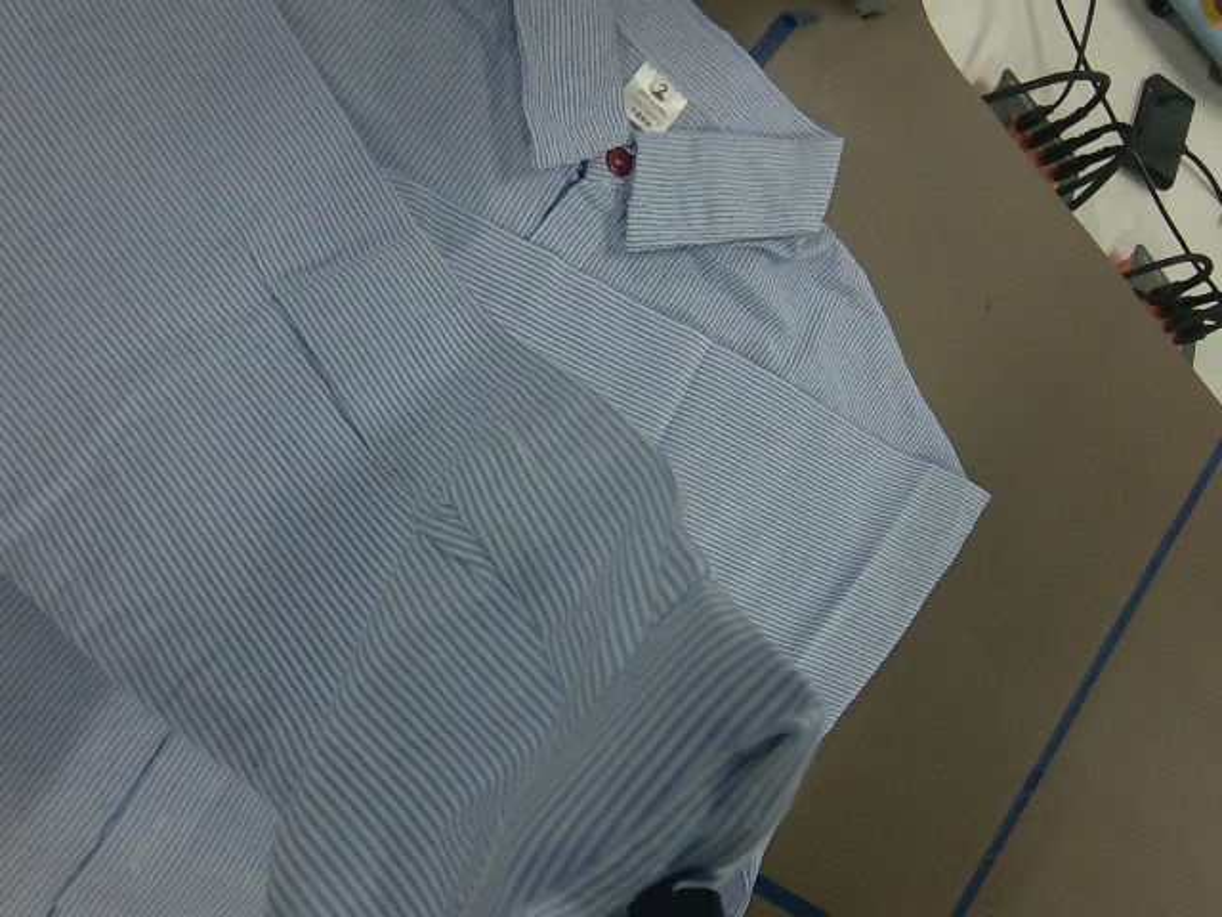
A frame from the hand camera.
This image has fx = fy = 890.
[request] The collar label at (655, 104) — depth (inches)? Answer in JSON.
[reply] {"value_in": 15.3}
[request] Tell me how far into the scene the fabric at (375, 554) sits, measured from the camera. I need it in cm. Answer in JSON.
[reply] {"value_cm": 34.3}
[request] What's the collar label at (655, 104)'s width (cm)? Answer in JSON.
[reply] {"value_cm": 2.5}
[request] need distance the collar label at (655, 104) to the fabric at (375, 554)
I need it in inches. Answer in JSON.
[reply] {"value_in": 8.9}
